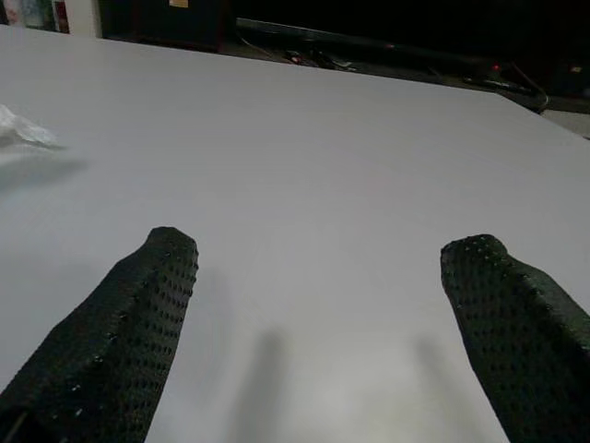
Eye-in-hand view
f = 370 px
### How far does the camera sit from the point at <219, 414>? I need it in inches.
5.5

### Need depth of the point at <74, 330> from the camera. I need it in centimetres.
6.0

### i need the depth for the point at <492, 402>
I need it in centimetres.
7.9

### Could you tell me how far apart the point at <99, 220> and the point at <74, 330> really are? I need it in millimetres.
182

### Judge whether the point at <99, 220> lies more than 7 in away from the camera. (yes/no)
Yes.

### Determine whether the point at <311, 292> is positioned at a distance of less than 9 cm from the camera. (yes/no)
No.

